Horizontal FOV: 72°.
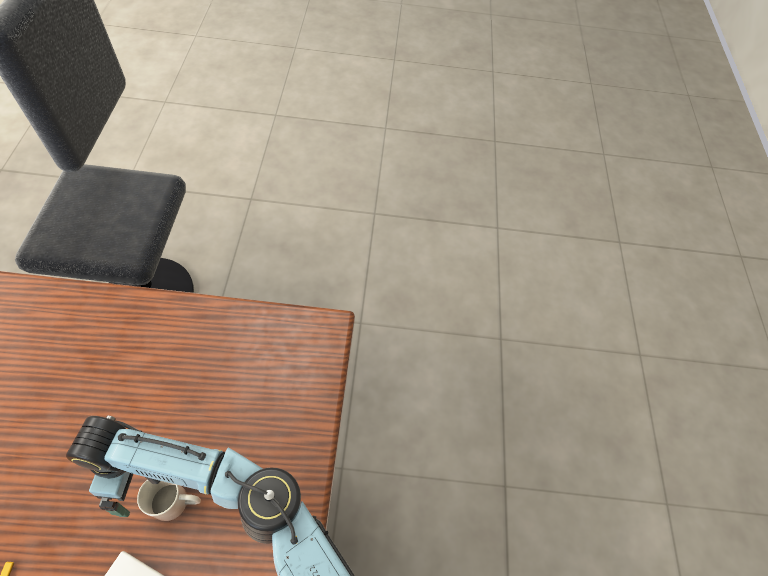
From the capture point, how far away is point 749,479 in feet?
6.61

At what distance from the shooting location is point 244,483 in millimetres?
804

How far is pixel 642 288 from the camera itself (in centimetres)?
244.4

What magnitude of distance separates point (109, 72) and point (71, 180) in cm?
42.1

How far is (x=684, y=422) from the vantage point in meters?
2.12

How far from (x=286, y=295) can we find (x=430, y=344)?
653 mm

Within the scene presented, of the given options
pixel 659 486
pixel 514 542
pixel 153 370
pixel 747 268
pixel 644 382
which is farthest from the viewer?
pixel 747 268

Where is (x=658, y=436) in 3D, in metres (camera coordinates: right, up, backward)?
(1.076, -0.582, -2.078)

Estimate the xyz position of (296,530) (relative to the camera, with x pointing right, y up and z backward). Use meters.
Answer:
(-0.130, -0.362, -0.790)

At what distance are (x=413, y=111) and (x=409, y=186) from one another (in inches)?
22.12

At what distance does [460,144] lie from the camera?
285.5cm

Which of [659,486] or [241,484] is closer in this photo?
[241,484]

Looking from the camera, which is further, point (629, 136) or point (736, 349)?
point (629, 136)

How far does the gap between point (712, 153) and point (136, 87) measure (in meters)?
3.21

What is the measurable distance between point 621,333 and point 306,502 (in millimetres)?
1684

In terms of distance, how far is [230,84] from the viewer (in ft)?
9.76

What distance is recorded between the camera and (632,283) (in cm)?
245.5

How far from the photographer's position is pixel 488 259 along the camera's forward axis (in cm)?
246.8

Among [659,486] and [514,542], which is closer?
[514,542]

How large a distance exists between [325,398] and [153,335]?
1.547ft

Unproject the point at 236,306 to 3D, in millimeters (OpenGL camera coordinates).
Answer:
(-393, -49, -1411)

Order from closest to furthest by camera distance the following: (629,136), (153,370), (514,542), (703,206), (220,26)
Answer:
1. (153,370)
2. (514,542)
3. (703,206)
4. (629,136)
5. (220,26)

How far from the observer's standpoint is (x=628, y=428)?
208.7 cm
